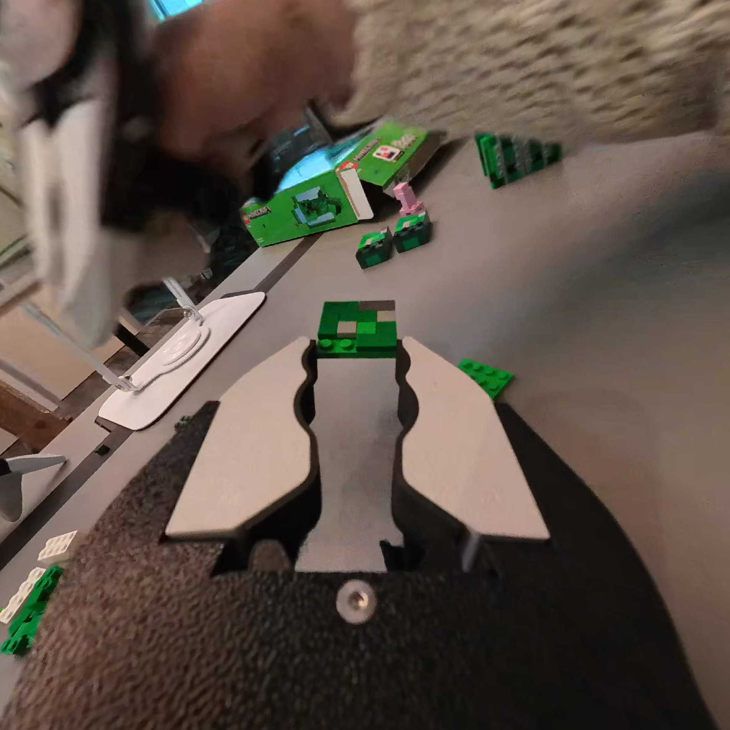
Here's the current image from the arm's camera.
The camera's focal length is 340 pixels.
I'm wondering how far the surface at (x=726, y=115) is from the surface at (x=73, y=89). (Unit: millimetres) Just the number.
253
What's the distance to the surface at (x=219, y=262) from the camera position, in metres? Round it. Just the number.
3.03
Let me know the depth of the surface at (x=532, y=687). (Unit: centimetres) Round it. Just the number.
4
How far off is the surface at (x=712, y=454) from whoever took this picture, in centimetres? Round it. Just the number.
13
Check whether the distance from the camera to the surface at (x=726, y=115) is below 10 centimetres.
no
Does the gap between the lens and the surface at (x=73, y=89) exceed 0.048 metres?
yes
